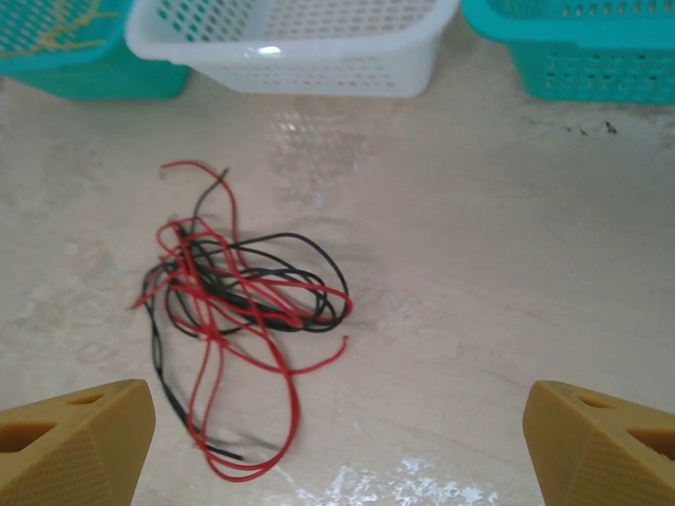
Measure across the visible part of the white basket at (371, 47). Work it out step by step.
True size ≈ 23.3 cm
Edges: (131, 48), (437, 48)
Size in pixels = 437 − 131 = 306 px
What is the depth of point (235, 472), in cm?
30.7
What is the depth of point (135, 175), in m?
0.435
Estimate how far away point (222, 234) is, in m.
0.373
